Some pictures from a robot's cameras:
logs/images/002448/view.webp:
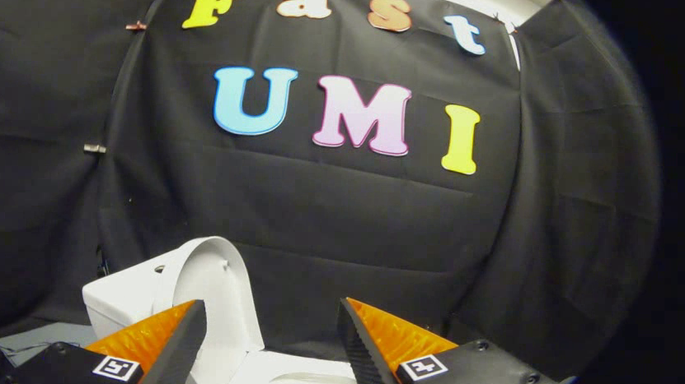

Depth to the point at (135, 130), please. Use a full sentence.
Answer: The depth of the point at (135, 130) is 82.7 cm.
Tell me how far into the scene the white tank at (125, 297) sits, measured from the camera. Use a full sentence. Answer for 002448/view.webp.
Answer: Looking through the camera, the white tank at (125, 297) is about 24.6 cm away.
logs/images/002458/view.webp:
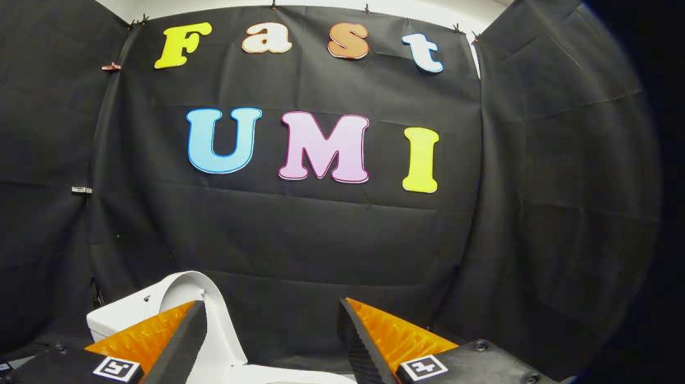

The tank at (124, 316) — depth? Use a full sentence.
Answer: The tank at (124, 316) is at a depth of 30.5 cm.
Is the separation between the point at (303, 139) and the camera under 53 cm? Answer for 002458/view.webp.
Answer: No.
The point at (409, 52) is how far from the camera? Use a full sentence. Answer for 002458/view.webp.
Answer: The point at (409, 52) has a depth from the camera of 119.1 cm.
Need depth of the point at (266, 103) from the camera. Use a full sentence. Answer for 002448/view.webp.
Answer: In camera coordinates, the point at (266, 103) has a depth of 90.3 cm.
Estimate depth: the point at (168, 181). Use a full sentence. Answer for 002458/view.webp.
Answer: In camera coordinates, the point at (168, 181) has a depth of 89.1 cm.
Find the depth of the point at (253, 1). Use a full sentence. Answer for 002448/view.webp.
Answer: The z-distance from the camera to the point at (253, 1) is 100.8 cm.
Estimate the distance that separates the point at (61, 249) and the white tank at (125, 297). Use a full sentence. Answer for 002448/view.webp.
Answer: The distance of the point at (61, 249) from the white tank at (125, 297) is about 81.4 cm.
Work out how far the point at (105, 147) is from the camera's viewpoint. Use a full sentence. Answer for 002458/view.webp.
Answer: Seen from the camera, the point at (105, 147) lies at a depth of 85.4 cm.
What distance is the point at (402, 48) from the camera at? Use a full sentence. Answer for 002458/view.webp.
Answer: The distance between the camera and the point at (402, 48) comes out to 119.2 cm.
